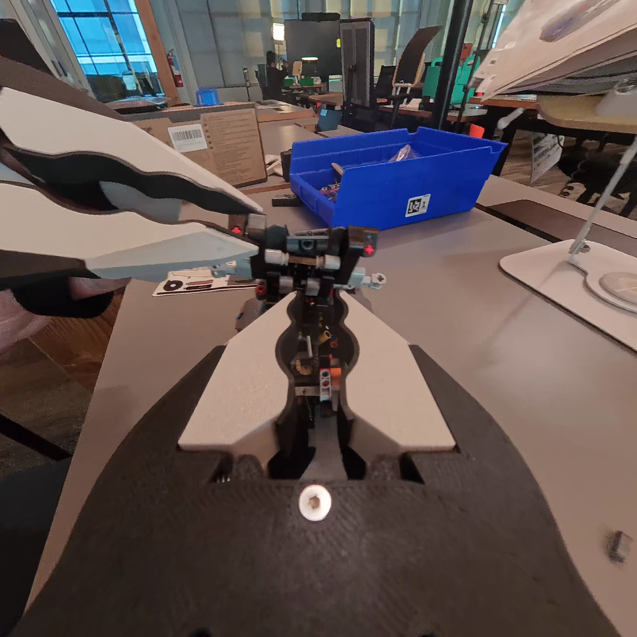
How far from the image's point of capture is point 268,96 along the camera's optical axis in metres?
4.874

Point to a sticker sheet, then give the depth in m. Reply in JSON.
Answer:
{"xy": [196, 284], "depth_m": 0.345}

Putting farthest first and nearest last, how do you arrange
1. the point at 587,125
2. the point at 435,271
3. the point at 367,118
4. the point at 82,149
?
the point at 367,118
the point at 435,271
the point at 587,125
the point at 82,149

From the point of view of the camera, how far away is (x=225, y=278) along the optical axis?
0.350 metres

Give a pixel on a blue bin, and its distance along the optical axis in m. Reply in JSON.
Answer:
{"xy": [379, 186], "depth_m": 0.375}

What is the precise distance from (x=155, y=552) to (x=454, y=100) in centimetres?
306.7

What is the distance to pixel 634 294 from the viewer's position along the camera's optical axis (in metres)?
0.279

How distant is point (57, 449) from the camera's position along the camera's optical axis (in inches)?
27.55

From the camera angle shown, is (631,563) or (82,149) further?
(631,563)

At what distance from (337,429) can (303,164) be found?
490 mm

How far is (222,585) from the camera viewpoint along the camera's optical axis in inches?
1.58

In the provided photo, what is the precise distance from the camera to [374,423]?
6.8 cm

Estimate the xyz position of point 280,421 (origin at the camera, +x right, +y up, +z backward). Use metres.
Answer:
(-0.010, -0.026, -0.069)

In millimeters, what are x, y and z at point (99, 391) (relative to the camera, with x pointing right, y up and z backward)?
(-189, -64, -231)

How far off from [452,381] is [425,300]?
0.796 ft

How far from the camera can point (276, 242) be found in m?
0.134

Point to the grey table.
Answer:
(448, 362)

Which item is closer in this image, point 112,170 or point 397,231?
point 112,170

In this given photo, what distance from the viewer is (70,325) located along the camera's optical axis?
544mm

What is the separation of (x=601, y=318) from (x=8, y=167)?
0.446m
